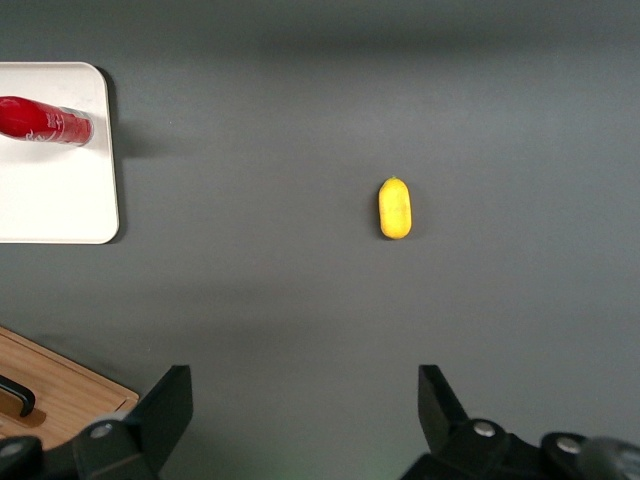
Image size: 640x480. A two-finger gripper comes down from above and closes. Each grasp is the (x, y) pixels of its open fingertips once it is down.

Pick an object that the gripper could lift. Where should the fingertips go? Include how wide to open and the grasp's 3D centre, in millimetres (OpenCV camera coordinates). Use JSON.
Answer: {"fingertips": [[371, 209], [414, 206]], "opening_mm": 63, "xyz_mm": [100, -48, 565]}

